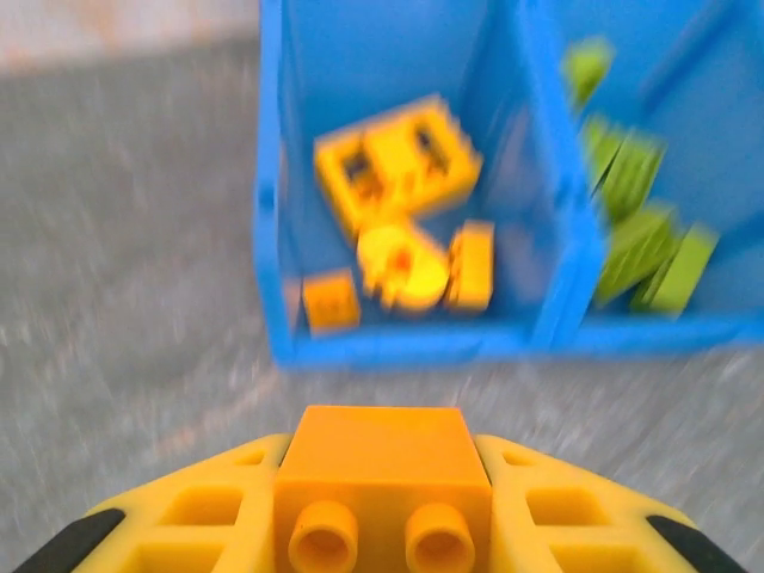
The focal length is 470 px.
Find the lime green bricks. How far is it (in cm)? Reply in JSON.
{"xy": [639, 245], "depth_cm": 30.0}
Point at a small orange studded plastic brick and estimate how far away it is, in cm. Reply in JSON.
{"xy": [382, 460], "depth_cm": 7.6}
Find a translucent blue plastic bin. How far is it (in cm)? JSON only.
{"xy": [394, 346], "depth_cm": 25.4}
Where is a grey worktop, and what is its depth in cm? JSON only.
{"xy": [131, 263], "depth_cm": 31.7}
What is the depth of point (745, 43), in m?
0.284
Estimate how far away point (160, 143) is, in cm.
34.9
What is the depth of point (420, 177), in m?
0.310
